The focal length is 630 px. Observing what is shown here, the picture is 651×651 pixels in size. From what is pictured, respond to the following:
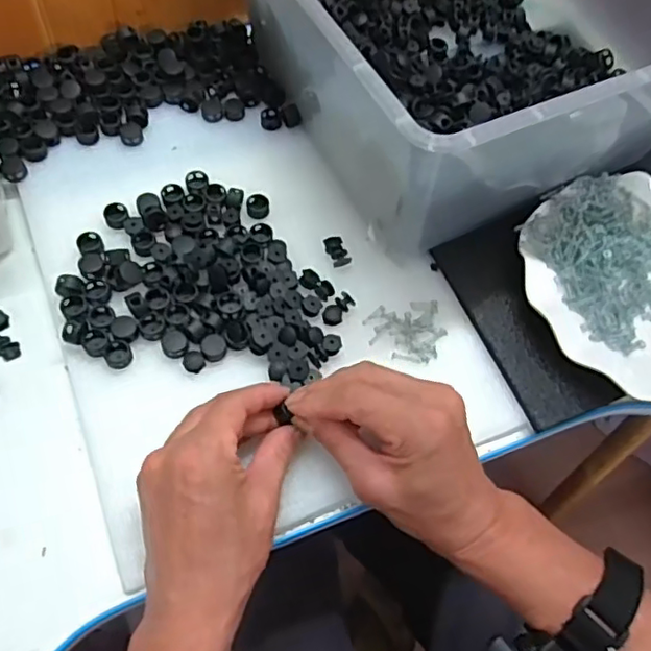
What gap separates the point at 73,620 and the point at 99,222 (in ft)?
0.850

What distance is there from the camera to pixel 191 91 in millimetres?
516

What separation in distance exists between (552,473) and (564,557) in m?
0.793

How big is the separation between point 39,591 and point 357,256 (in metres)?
0.290

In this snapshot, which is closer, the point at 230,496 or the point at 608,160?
the point at 230,496

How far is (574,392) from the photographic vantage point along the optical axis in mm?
416

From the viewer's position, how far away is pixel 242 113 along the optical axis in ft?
1.705

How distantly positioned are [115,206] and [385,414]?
0.858ft

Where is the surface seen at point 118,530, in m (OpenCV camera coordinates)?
(-0.120, 0.119, 0.367)

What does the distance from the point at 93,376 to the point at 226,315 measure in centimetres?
9.3

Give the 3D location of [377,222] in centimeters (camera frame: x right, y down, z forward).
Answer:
(3.8, -7.4, 46.0)

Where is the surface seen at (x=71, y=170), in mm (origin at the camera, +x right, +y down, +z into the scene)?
(-189, -115, 479)

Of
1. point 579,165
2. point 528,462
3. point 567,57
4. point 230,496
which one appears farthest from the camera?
point 528,462

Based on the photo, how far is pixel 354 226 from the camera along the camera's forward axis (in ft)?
1.540

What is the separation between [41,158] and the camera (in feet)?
1.577

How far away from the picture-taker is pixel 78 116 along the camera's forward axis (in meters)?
0.496

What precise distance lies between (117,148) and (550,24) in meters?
0.456

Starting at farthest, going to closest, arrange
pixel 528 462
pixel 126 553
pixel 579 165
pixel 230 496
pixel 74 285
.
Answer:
pixel 528 462 → pixel 579 165 → pixel 74 285 → pixel 126 553 → pixel 230 496

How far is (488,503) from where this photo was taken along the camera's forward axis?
355 mm

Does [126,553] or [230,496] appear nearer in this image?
[230,496]

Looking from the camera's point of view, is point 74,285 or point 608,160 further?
point 608,160

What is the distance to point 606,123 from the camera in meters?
0.489

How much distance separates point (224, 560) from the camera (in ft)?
1.021
